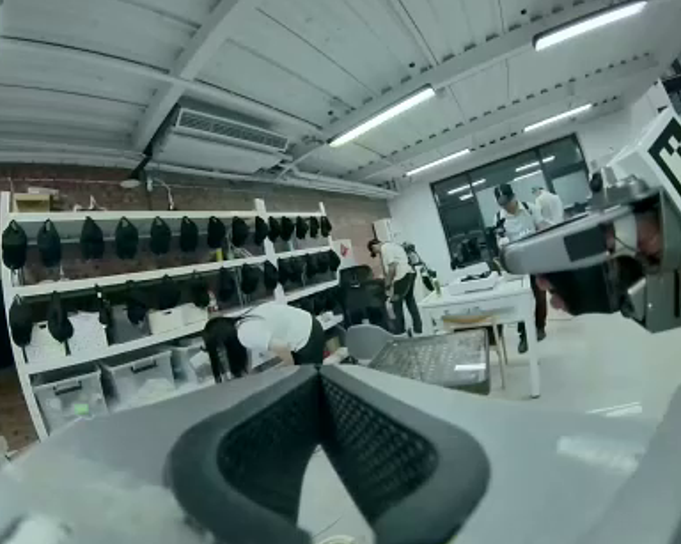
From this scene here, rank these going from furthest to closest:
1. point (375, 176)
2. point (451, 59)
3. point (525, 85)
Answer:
point (375, 176) > point (525, 85) > point (451, 59)

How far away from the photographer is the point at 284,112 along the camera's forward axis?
7.629 ft

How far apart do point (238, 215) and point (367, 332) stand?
1375mm

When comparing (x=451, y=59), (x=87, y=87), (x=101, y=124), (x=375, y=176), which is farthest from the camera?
(x=375, y=176)

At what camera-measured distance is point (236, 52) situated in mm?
1408

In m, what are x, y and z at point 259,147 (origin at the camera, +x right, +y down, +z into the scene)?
(-0.790, -1.225, 2.380)

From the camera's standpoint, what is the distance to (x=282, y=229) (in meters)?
2.468

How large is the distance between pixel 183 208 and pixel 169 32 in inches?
63.25

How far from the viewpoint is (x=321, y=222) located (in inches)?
114.10

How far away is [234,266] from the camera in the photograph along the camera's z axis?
202.5 centimetres

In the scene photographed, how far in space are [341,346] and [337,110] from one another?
8.715 ft

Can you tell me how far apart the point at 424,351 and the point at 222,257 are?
1743 mm

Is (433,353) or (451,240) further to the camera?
(451,240)

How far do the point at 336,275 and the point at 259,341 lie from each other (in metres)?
1.700

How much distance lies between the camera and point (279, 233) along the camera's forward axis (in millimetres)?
2427

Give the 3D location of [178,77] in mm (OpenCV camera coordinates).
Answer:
(-1044, -1256, 1265)

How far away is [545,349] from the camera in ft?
7.109

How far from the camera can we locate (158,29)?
3.222ft

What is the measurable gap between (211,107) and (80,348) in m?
2.103

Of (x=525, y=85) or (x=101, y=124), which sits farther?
(x=525, y=85)

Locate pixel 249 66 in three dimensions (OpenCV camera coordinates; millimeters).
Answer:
(-667, -1549, 1583)

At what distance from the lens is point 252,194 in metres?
3.001

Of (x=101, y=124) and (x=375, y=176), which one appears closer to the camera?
(x=101, y=124)
